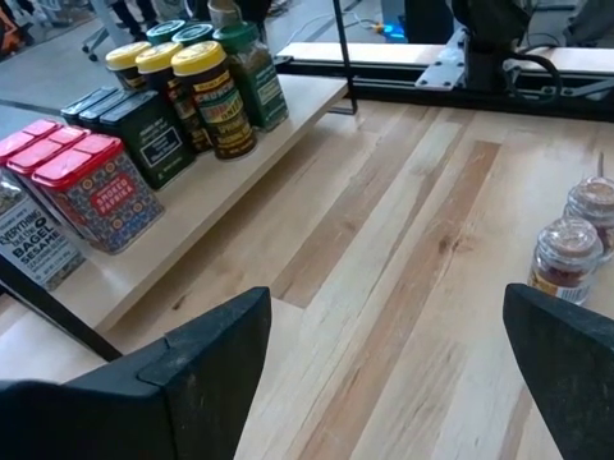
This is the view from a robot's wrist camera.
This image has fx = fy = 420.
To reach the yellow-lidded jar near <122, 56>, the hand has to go left.
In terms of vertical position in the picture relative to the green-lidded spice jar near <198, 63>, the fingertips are further down.
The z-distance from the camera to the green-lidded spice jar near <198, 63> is 0.370m.
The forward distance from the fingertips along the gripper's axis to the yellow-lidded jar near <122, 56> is 0.355m.
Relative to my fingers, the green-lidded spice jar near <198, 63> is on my left.
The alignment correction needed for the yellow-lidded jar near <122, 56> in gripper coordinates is 0.238m left and 0.082m up.
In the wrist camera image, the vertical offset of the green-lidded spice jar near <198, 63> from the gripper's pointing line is 0.073m up.
